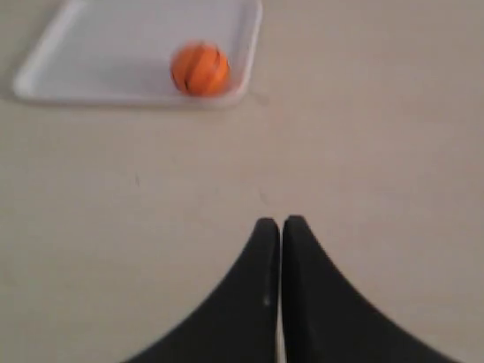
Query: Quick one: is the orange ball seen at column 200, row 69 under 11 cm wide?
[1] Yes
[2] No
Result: 1
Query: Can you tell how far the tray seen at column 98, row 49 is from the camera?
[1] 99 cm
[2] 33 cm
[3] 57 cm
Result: 3
